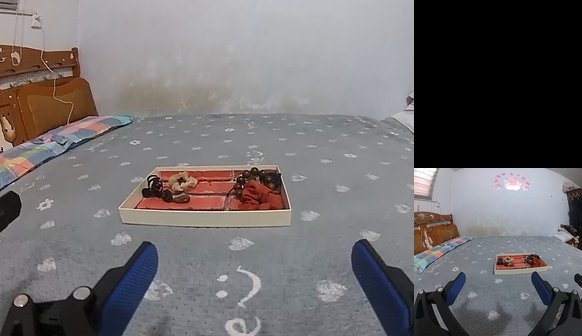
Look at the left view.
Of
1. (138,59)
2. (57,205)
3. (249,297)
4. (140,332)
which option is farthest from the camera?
(138,59)

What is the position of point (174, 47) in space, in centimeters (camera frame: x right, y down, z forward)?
(-26.0, -84.1, 159.9)

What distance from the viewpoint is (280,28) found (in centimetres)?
143.2

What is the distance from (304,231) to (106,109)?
1841 mm

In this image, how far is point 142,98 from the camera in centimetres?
176.8

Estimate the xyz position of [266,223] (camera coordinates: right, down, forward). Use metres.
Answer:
(0.102, 0.099, 0.421)

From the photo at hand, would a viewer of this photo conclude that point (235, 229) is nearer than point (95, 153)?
Yes

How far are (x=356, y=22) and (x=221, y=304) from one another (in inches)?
73.93

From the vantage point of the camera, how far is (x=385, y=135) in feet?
3.296

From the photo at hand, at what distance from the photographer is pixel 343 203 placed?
0.461 m

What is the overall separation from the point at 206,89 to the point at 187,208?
1.313m

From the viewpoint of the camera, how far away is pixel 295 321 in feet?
0.739

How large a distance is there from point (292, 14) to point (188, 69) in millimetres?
809

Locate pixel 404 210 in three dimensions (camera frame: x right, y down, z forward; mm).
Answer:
(405, 90, 392)

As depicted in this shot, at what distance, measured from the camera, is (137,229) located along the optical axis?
451mm

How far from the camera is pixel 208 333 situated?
22.7 cm

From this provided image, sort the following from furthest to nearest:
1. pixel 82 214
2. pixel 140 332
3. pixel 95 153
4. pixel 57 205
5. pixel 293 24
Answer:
pixel 293 24, pixel 95 153, pixel 57 205, pixel 82 214, pixel 140 332

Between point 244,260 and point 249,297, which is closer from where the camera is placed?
point 249,297

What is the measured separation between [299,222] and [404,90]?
5.791 feet

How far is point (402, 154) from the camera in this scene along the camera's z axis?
0.726m

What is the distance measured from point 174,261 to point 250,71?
1.493 metres

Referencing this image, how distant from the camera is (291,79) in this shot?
1544mm

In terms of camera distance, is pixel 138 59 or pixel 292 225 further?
pixel 138 59
